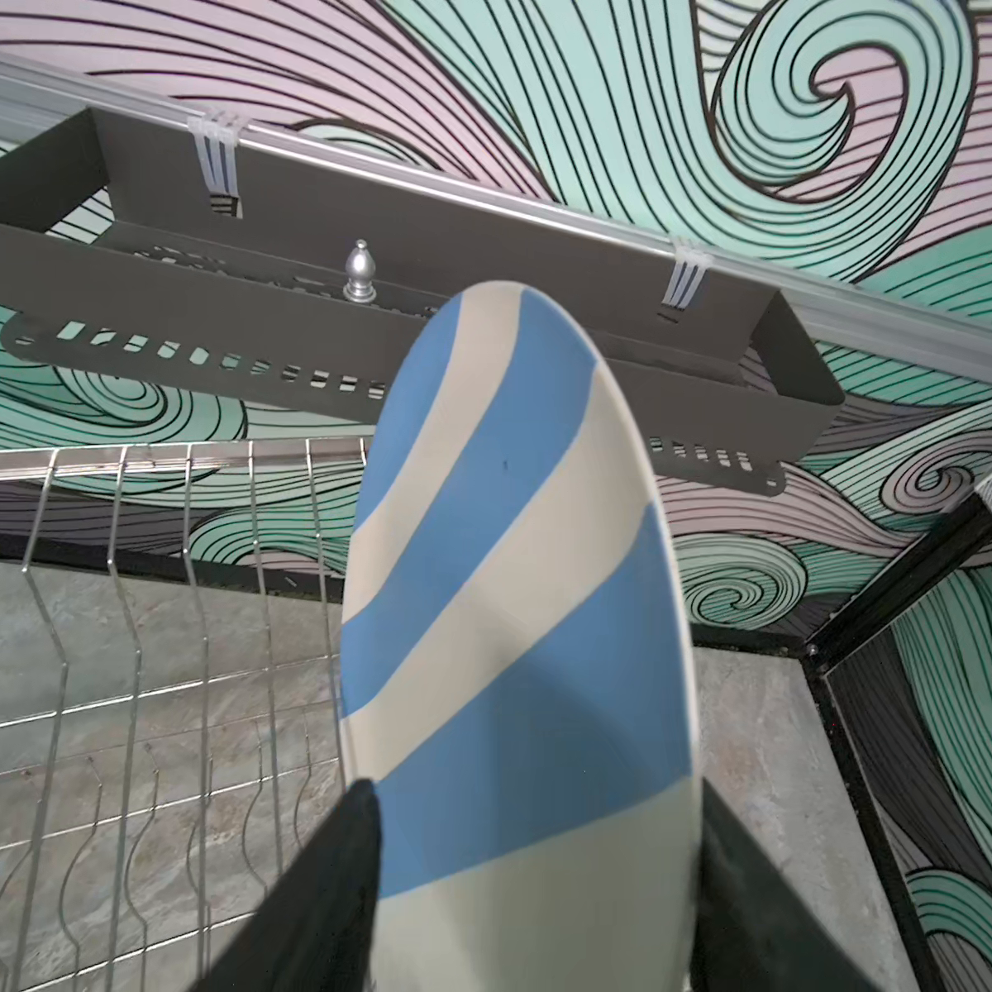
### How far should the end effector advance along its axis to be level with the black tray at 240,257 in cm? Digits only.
29.6

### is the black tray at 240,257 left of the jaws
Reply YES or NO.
YES.

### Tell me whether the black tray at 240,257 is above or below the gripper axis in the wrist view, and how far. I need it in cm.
5.3 up

